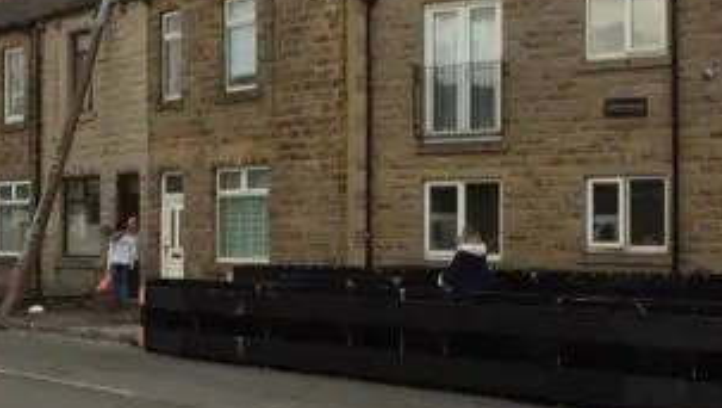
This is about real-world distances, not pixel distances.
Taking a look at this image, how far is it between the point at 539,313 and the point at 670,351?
1.51 m

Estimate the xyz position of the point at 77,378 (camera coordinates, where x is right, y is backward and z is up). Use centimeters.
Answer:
(-305, -1556, -187)

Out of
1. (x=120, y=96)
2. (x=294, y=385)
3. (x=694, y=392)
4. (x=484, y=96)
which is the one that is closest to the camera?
(x=694, y=392)

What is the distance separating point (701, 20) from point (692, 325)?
26.6 ft

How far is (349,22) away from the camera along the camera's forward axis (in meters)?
23.1

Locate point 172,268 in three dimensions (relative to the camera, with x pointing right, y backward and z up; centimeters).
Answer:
(-354, -2706, -121)

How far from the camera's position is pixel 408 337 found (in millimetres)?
14675

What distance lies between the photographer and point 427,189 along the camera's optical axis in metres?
22.0

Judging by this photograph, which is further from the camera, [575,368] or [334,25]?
[334,25]

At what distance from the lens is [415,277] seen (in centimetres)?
1921

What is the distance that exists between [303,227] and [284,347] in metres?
8.00

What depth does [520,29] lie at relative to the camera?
68.5ft

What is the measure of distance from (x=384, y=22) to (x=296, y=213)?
12.1 ft

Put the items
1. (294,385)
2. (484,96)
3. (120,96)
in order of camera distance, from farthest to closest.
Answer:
(120,96)
(484,96)
(294,385)

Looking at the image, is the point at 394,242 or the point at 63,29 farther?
the point at 63,29

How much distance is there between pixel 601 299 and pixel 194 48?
14.4m

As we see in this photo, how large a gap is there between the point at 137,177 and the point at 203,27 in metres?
3.69

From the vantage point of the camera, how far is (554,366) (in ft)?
43.1

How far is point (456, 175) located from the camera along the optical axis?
2160cm

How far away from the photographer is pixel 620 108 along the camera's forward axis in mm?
19729

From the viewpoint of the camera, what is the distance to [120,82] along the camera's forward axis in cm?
2871

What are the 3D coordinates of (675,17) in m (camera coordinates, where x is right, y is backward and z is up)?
(4.24, -19.26, 2.51)

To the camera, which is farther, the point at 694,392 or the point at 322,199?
the point at 322,199
